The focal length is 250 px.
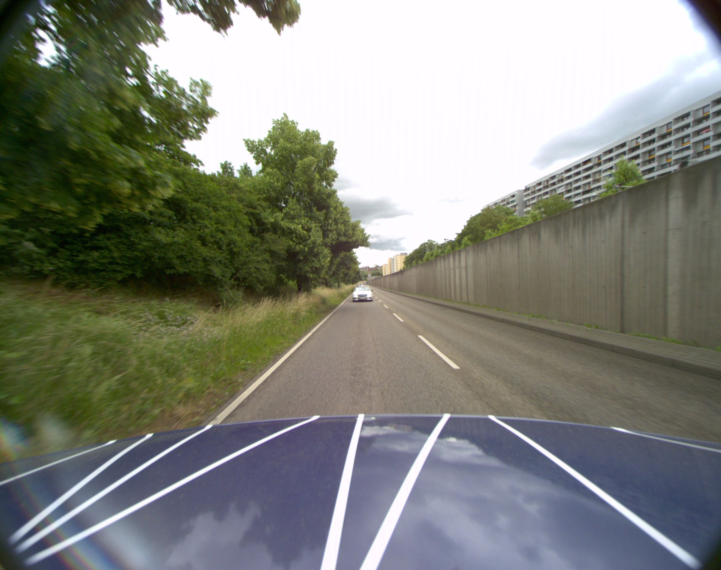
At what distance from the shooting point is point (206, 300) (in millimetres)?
8823

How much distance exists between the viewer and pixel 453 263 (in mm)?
16653

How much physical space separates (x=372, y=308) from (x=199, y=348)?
498 inches

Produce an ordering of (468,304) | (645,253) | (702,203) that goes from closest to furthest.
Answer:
1. (702,203)
2. (645,253)
3. (468,304)

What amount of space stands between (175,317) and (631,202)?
1104 cm

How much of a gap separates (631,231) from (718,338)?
2469 mm

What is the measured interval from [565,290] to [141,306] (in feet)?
39.1

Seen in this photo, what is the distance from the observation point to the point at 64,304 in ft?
17.6

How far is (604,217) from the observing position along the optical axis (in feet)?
20.3

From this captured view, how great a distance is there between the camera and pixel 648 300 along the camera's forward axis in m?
5.38

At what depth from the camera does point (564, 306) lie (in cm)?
763

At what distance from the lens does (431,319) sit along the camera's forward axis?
11.3 meters

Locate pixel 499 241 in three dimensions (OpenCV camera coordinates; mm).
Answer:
(5961, -1984, 10975)

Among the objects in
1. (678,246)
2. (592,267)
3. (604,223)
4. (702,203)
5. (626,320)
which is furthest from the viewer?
(592,267)

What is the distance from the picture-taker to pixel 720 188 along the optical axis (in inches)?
165

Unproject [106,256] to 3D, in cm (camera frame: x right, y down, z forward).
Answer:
(-614, -75, 608)

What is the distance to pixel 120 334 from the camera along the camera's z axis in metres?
5.09

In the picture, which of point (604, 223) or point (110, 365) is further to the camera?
point (604, 223)

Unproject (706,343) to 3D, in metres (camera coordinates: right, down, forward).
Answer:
(6.11, 0.98, 4.49)

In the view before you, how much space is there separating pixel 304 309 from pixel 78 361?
792 cm

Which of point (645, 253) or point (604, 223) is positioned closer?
point (645, 253)

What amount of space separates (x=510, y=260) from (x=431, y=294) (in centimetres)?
1220

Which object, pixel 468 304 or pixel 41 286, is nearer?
pixel 41 286
